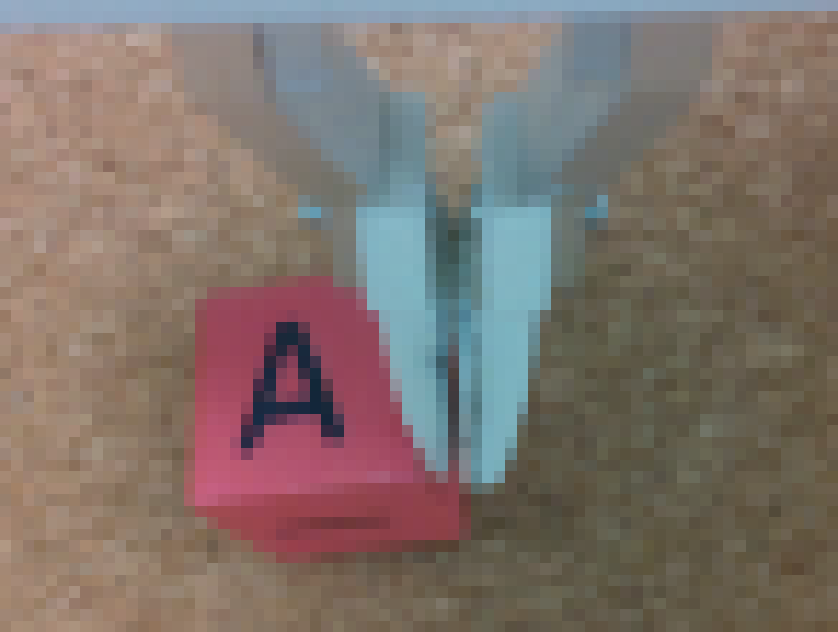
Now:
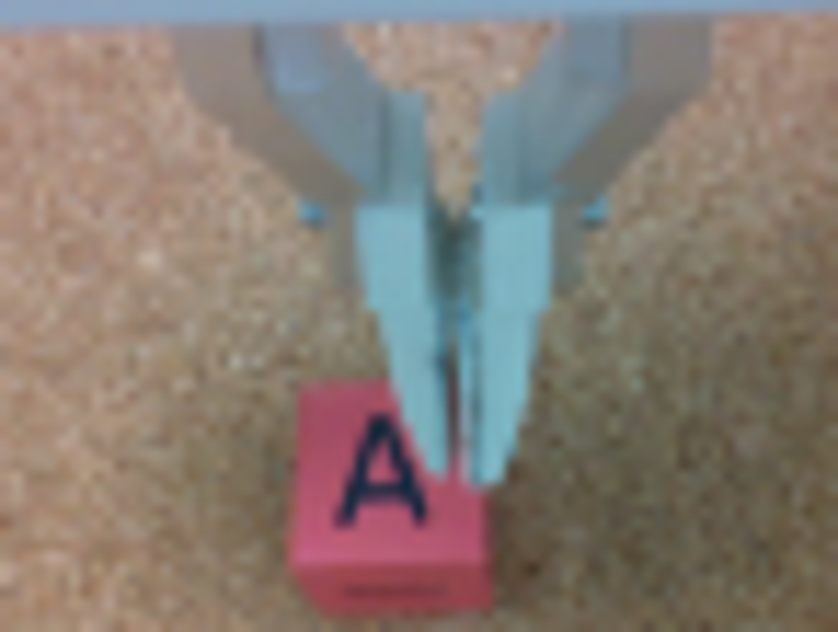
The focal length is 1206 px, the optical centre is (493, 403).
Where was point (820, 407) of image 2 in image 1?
[636, 347]
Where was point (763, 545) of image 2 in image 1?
[552, 504]
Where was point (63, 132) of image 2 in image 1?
out of view
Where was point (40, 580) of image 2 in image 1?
out of view
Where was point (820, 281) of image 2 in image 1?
[652, 201]
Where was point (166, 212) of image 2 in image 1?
out of view
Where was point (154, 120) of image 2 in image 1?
out of view
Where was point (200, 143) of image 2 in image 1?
out of view
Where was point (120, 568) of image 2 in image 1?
out of view
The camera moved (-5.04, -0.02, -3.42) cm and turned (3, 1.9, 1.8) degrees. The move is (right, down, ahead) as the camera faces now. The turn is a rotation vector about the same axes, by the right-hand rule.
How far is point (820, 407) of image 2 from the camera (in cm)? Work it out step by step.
In image 1: (636, 347)
Lens distortion: small
Without the rotation = (636, 347) rotated by (-3, -1.9, -1.8) degrees = (595, 406)
Disparity in x = 595 - 820 = -225 px
Pixels from centre = 595 - 493 = 102 px
Depth = (focal length × move right - pixels from centre × move ahead) / disparity = (1206 × (-5.04) - 102 × (-3.42)) / (-225) = (-6078.24 - (-348.84)) / (-225) = -5729.4 / (-225) = 25.5 cm
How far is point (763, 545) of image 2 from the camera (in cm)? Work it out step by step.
In image 1: (552, 504)
Lens distortion: small
Without the rotation = (552, 504) rotated by (-3, -1.9, -1.8) degrees = (516, 566)
Disparity in x = 516 - 763 = -247 px
Pixels from centre = 516 - 493 = 23 px
Depth = (focal length × move right - pixels from centre × move ahead) / disparity = (1206 × (-5.04) - 23 × (-3.42)) / (-247) = (-6078.24 - (-78.66)) / (-247) = -5999.58 / (-247) = 24.3 cm
